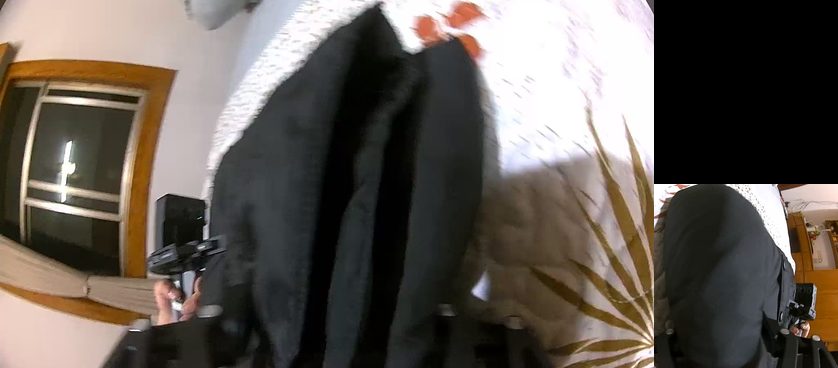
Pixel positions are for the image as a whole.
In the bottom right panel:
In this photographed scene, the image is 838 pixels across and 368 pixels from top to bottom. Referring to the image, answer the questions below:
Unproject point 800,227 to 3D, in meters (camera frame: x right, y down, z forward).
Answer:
(1.066, -0.927, 1.866)

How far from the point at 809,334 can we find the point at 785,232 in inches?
65.16

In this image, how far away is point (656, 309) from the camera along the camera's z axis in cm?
6.6

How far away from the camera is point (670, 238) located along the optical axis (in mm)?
67

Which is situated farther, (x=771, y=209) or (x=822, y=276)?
(x=822, y=276)

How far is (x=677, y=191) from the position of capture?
85 millimetres

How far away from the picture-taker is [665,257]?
0.232 feet

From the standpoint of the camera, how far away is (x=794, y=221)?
75.86 inches

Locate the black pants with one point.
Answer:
[719,271]

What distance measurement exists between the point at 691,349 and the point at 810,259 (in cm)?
204.0

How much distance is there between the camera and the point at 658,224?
0.235ft

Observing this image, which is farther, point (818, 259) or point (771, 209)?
point (818, 259)

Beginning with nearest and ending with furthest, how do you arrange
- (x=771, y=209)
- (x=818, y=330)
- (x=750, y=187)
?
(x=750, y=187) < (x=771, y=209) < (x=818, y=330)

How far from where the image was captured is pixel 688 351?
0.058 meters

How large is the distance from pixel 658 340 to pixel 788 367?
8.7cm

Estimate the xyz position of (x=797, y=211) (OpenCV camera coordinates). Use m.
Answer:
(1.083, -1.284, 1.852)

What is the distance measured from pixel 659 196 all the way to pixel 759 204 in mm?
328

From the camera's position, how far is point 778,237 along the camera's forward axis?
48.5cm
